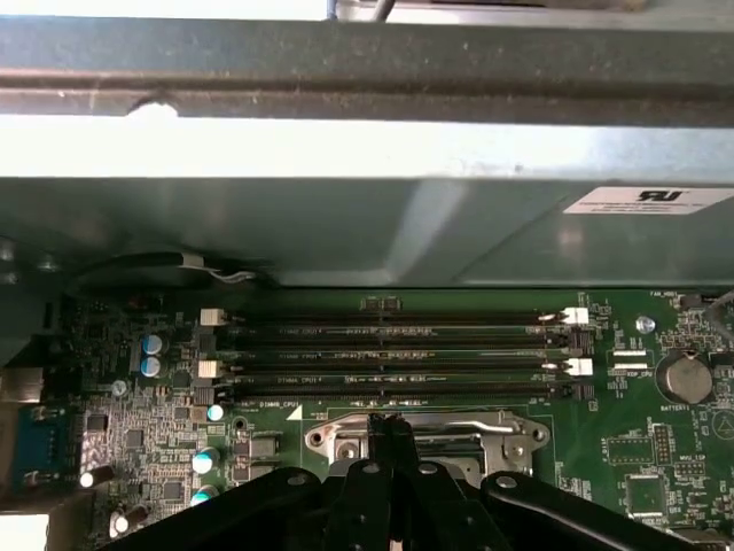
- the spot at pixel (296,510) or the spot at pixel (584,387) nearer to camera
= spot at pixel (296,510)
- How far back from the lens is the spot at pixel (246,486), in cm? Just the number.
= 10.5
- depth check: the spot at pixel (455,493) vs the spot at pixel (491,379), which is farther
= spot at pixel (491,379)
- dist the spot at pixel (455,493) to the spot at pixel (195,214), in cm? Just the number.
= 9.3
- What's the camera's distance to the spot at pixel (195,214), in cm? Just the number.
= 11.7
